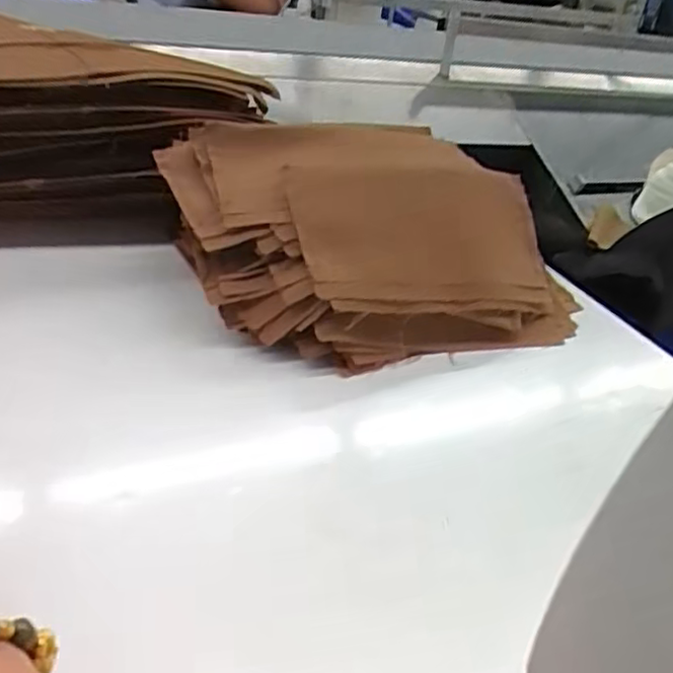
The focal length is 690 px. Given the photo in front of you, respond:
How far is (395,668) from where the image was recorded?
0.551 m

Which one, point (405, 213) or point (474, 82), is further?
point (474, 82)

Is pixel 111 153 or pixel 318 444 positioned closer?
pixel 318 444

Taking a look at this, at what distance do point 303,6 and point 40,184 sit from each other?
1.741m

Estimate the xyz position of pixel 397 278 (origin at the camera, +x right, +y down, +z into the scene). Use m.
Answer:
(0.041, -0.039, 0.463)

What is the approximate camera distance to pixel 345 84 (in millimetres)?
1026

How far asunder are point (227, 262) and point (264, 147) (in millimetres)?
101

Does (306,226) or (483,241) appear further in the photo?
(483,241)

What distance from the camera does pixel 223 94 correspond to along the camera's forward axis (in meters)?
0.590

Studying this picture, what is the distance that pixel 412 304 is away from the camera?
1.540ft

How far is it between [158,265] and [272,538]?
233 millimetres

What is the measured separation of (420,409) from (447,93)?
2.518 feet

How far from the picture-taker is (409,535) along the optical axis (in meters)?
0.529

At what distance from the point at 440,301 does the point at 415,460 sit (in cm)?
11.7

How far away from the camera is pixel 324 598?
0.548 m

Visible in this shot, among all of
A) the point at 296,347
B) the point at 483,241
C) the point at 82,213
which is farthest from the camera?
the point at 82,213

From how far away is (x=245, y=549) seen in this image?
1.783 ft

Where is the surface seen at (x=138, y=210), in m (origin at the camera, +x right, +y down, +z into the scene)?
(-0.165, -0.105, 0.574)

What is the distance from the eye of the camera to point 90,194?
21.15 inches

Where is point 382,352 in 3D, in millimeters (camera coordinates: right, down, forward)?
(31, 11, 462)

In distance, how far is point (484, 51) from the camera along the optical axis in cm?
115.1

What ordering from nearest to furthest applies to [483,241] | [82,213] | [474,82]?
1. [483,241]
2. [82,213]
3. [474,82]

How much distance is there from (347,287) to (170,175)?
154mm
